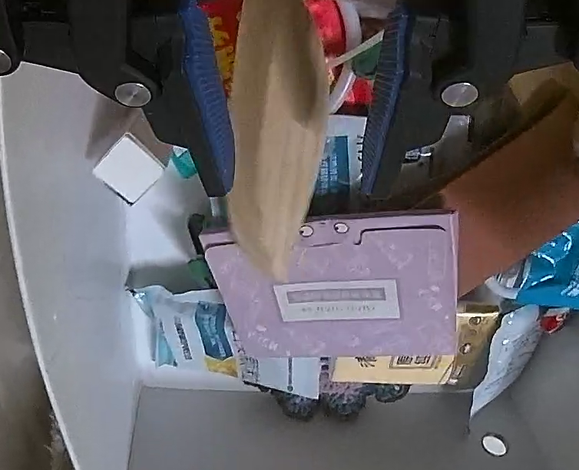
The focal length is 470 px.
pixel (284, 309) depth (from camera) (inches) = 7.4
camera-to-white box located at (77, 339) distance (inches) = 5.7
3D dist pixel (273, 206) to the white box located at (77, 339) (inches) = 3.1
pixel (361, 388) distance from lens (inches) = 10.6
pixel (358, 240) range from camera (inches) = 6.4
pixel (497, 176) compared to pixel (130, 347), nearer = pixel (497, 176)
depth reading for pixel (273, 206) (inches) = 6.0
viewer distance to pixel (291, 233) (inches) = 6.5
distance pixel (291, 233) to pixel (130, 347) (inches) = 5.2
